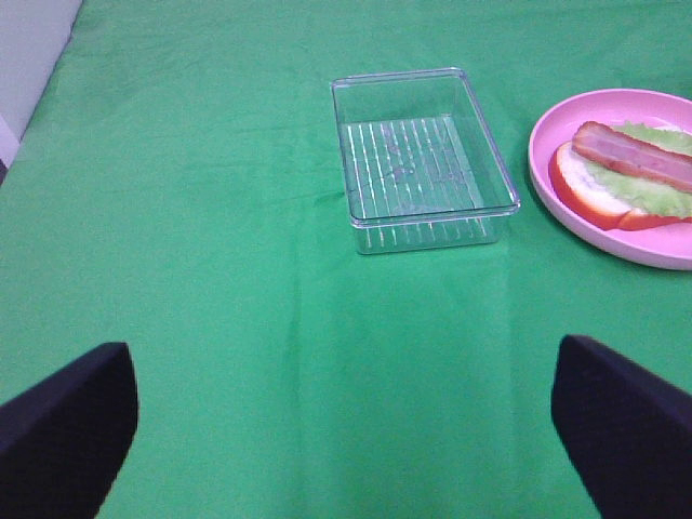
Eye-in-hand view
depth at the spot at pixel 444,396 (meters)	0.369
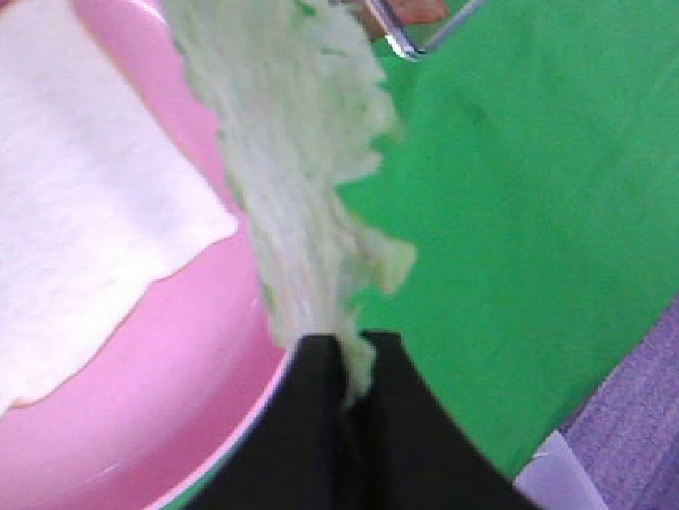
depth at the spot at pixel 341,427 (meters)	0.106
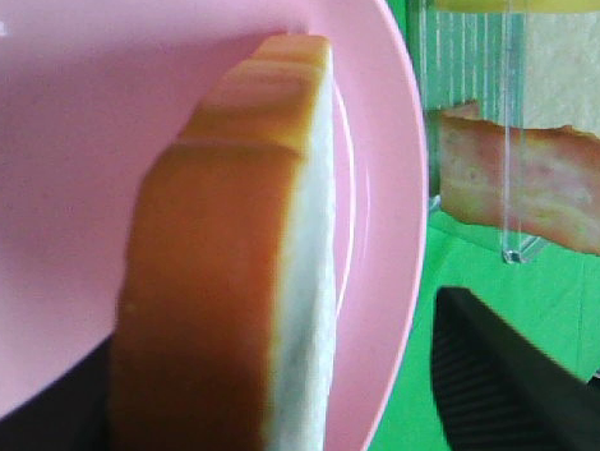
depth at the spot at pixel 150,304 (meters)	0.069
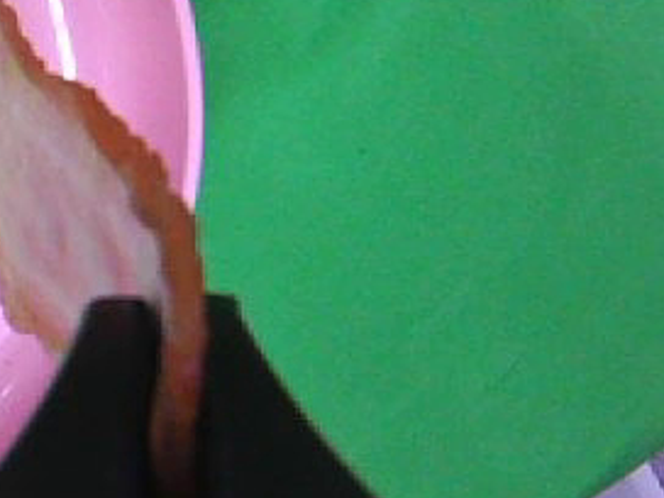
depth at the spot at pixel 469,372 (meters)	0.351
